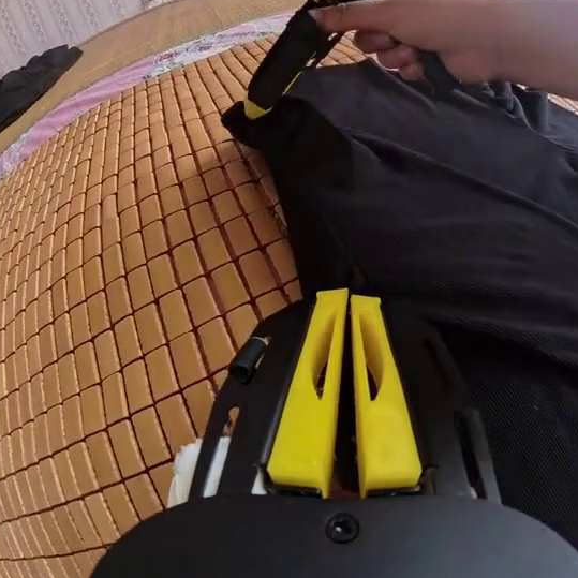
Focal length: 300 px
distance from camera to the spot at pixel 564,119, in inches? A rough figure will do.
It's roughly 12 inches from the lens.
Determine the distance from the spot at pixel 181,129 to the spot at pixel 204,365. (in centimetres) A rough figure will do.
I get 33 centimetres.
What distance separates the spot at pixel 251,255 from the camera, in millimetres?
Estimated at 265 millimetres.
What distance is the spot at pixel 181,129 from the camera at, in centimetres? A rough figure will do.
I'd say 38 centimetres.
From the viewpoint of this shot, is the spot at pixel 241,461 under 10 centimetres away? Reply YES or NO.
YES
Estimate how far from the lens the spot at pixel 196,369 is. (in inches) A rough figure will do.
It's roughly 9 inches from the lens.
